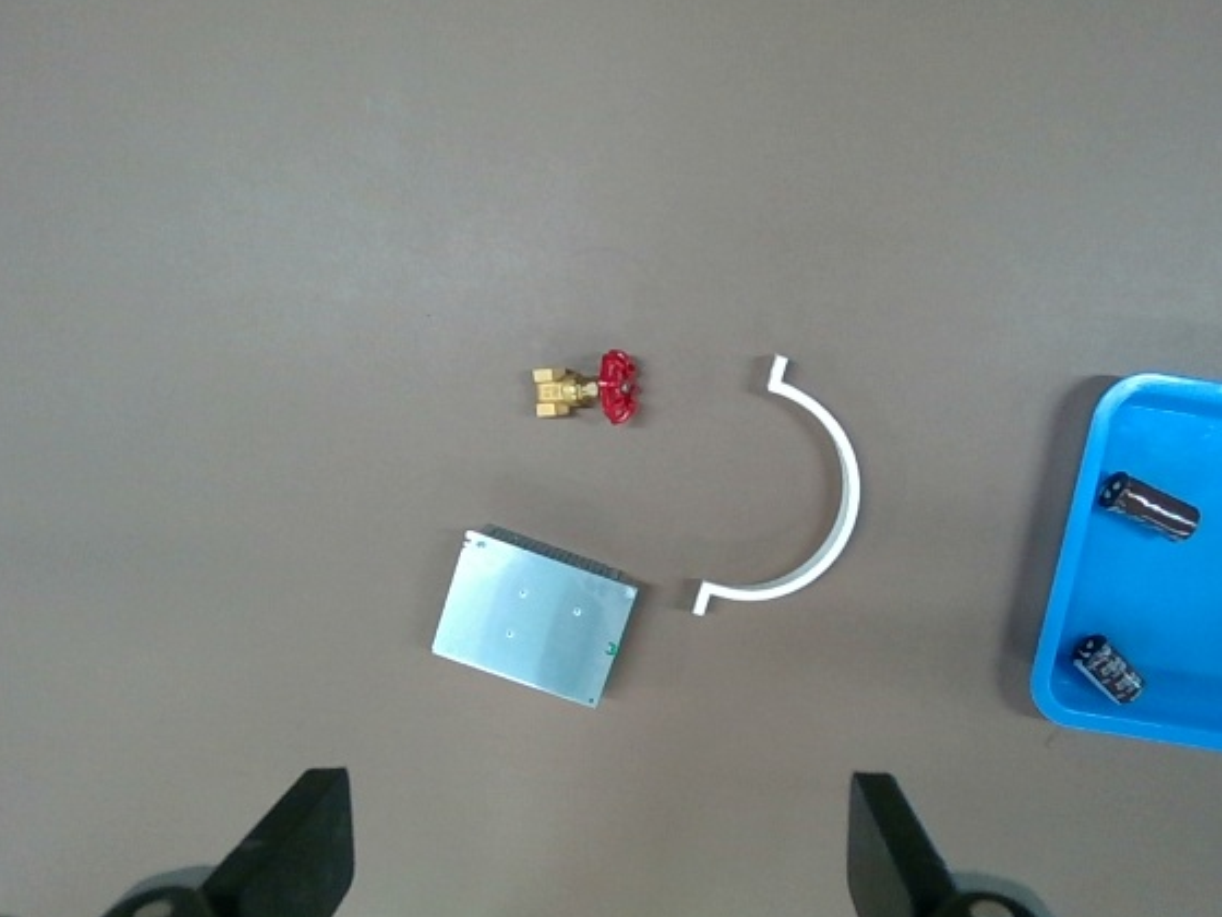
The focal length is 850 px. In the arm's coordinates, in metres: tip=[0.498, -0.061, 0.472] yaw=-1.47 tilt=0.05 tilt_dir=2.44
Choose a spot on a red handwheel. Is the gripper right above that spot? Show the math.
Red handwheel: pixel (618, 389)
Going straight down, the gripper lands at: (662, 503)
Gap right in the image ≈ -0.028 m
Gap up in the image ≈ 0.084 m
Image right, in the arm's axes = (cos(yaw), sin(yaw)) = (cos(-1.47), sin(-1.47)) = (0.101, -0.995)
Image up, in the arm's axes = (-sin(yaw), cos(yaw)) = (0.995, 0.101)
Move = gap right · image right + gap up · image up = -0.028 · (0.101, -0.995) + 0.084 · (0.995, 0.101) = (0.081, 0.036) m
Goal = tip + move = (0.498, -0.061) + (0.081, 0.036) = (0.579, -0.025) m
Distance to move = √(0.081² + 0.036²) = 0.089 m
Lined up (within 0.02 m)? 0.089 ≥ 0.02, so no
